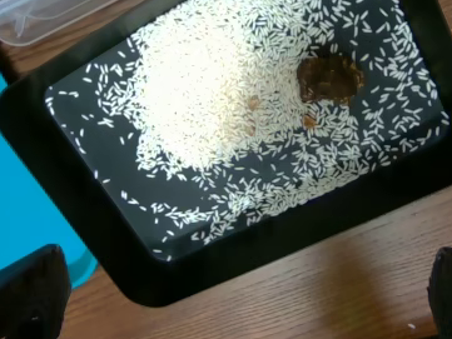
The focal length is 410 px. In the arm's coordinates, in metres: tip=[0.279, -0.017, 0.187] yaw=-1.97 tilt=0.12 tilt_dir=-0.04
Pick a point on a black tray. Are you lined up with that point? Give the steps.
Black tray: at (438, 166)
Where the gripper would land: (260, 82)
Error right in the image ≈ 0.122 m
Error up in the image ≈ -0.054 m
Image right, in the arm's axes = (cos(yaw), sin(yaw)) = (cos(-1.97), sin(-1.97)) = (-0.389, -0.921)
Image up, in the arm's axes = (-sin(yaw), cos(yaw)) = (0.921, -0.389)
Move = error right · image right + error up · image up = 0.122 · (-0.389, -0.921) + (-0.054) · (0.921, -0.389) = (-0.097, -0.091) m
Target = tip + move = (0.279, -0.017) + (-0.097, -0.091) = (0.182, -0.108) m
Length of the move = √((-0.097)² + (-0.091)²) = 0.133 m
Lined up (within 0.02 m)? 0.133 ≥ 0.02, so no
